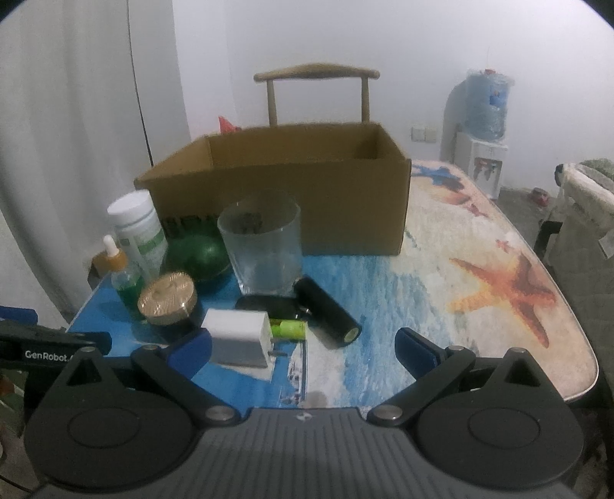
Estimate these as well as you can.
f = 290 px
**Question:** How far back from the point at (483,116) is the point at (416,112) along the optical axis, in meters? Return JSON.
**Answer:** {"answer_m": 0.2}

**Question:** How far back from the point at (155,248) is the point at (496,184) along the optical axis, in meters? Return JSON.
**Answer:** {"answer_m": 1.1}

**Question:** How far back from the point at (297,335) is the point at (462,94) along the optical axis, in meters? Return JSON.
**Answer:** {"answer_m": 1.1}

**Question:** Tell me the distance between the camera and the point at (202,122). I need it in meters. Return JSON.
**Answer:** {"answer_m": 1.2}

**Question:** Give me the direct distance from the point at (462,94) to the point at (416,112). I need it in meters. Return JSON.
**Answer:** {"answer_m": 0.3}

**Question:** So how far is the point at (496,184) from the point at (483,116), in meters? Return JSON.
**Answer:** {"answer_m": 0.4}

